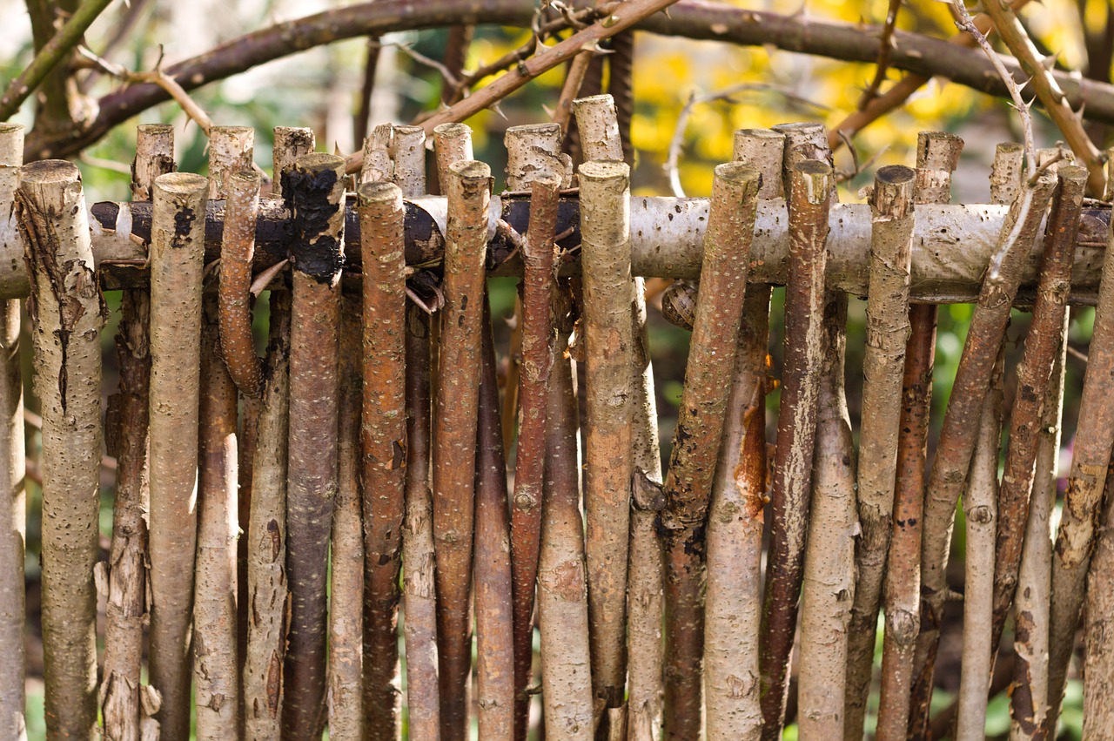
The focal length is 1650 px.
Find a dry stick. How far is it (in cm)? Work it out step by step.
Position in the image: (915, 481)
Edge pixels: (898, 737), (937, 135)
Span in the image = sqrt((937 - 898)**2 + (737 - 135)**2) = 603 px
Actual span ~ 43.0 cm
Depth = focal length * actual span / span in the image = 1650 * 43.0 / 603 = 117.7 cm
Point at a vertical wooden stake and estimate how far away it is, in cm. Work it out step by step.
Position in the image: (740, 499)
Edge pixels: (727, 740), (762, 130)
Span in the image = sqrt((762 - 727)**2 + (740 - 130)**2) = 611 px
Actual span ~ 43.0 cm
Depth = focal length * actual span / span in the image = 1650 * 43.0 / 611 = 116.1 cm
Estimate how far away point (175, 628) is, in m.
1.14
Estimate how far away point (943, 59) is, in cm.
148.3
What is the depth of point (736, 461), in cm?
115.9
